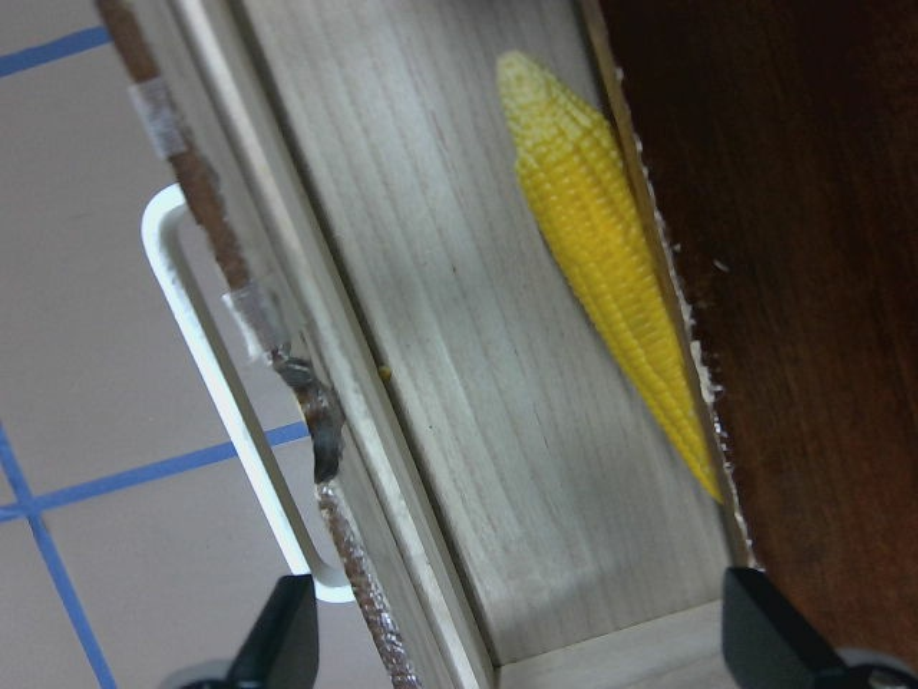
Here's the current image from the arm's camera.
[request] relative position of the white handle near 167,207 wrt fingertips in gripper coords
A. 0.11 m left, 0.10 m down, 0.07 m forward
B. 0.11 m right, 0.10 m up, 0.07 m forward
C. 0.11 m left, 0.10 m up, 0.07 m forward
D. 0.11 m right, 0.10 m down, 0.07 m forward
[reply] C.
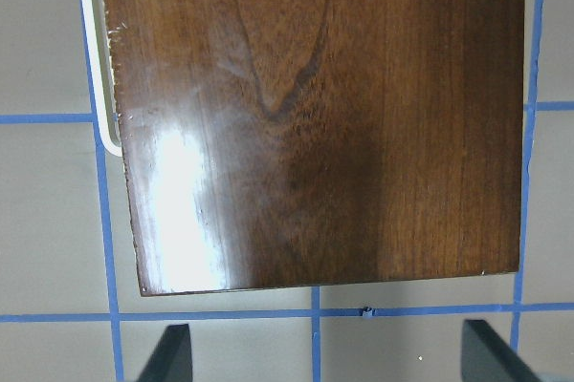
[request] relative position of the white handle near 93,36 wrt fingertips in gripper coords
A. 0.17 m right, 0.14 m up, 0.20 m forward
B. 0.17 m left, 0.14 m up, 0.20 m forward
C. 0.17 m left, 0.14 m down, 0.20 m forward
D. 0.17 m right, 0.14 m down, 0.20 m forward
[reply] B.
